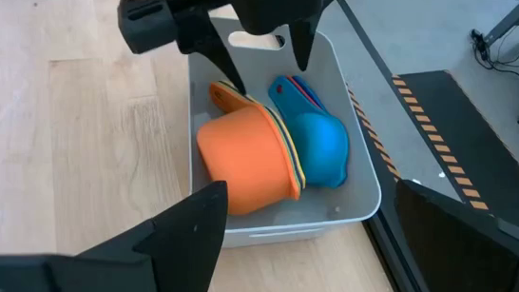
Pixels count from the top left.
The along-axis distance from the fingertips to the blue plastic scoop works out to 147 mm.
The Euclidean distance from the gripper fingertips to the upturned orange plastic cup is 127 mm.
